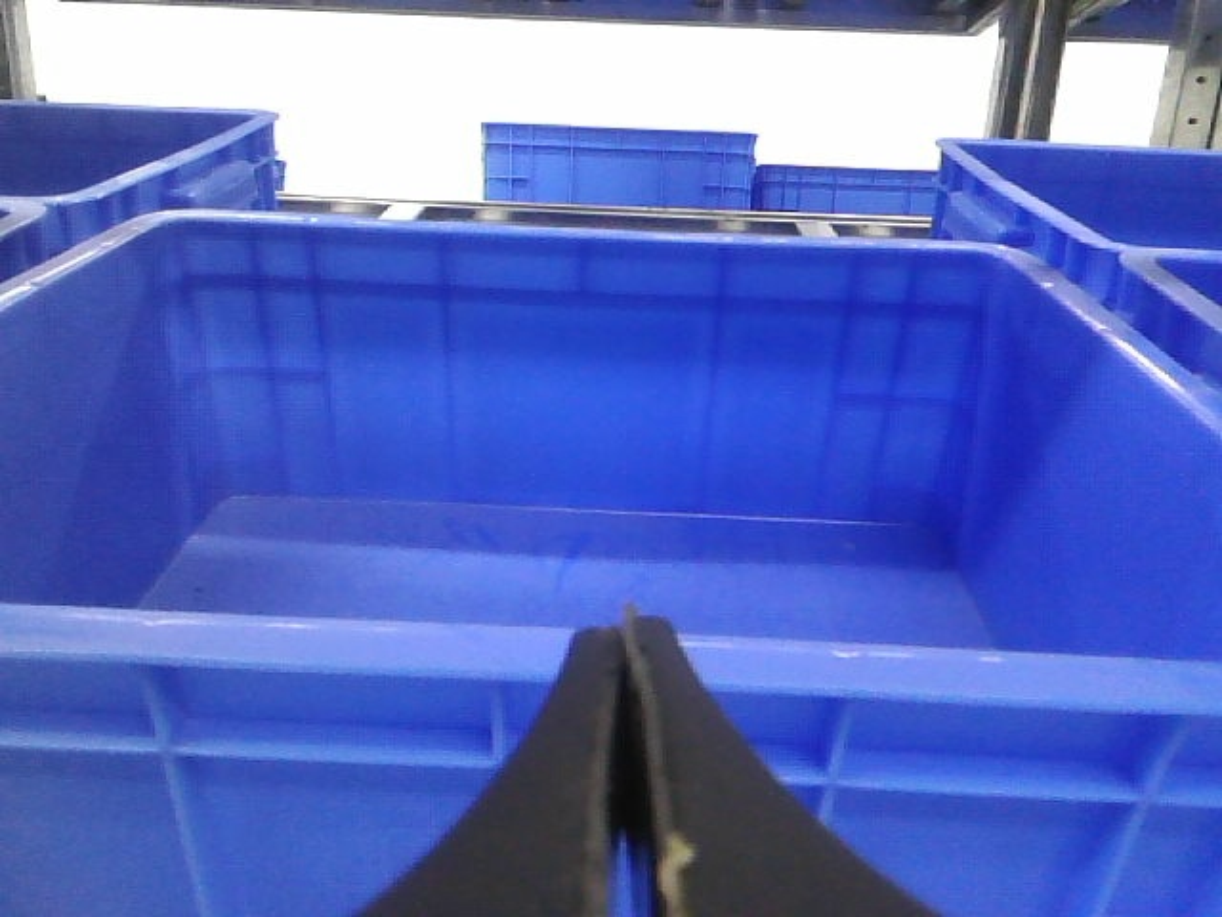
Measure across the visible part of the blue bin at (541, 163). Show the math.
Real size ≈ 42.6 cm
Edges: (484, 161), (753, 172)
Size in the image = sqrt((753 - 484)^2 + (172 - 161)^2) = 269 px
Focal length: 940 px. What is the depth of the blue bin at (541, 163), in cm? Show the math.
Distance from the camera = focal length * real size / size in the image = 940 * 42.6 / 269 = 148.9 cm
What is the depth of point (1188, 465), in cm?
30.6
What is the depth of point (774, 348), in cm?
48.2
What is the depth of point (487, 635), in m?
0.187
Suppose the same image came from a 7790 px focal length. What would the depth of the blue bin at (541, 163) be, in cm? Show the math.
Distance from the camera = focal length * real size / size in the image = 7790 * 42.6 / 269 = 1233.7 cm
